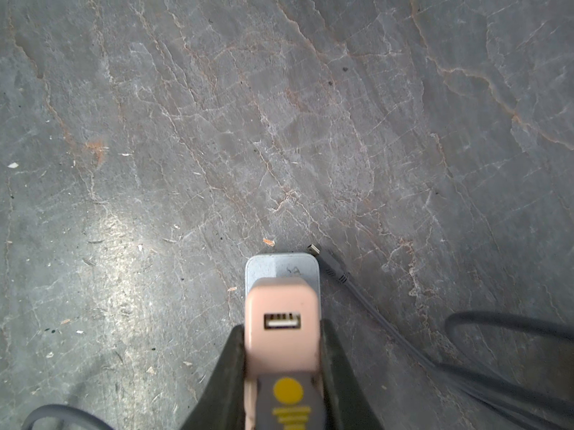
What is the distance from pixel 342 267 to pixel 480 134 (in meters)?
0.14

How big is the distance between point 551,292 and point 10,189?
39.1cm

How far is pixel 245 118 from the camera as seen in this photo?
0.18 meters

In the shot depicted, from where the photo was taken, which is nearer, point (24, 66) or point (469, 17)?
point (24, 66)

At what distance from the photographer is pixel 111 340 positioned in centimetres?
15.9

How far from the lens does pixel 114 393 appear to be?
157 millimetres

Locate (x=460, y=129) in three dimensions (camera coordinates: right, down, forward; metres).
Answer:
(0.132, -0.061, 0.187)

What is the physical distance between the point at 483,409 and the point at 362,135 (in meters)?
0.20

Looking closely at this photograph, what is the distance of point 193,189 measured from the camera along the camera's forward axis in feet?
0.56

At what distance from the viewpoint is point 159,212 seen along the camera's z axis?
16.7 centimetres

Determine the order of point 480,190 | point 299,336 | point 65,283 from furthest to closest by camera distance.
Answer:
point 480,190
point 65,283
point 299,336

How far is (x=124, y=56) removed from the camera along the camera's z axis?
0.17 meters

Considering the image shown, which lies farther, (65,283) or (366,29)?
(366,29)

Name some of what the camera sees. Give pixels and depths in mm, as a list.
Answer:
- pink charger (282, 298): 84 mm

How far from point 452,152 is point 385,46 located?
9.2cm

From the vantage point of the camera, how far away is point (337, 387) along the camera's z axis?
6.4cm

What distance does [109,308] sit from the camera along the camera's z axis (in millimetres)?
161

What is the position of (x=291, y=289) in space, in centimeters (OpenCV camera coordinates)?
(0.1, 2.4, 8.5)
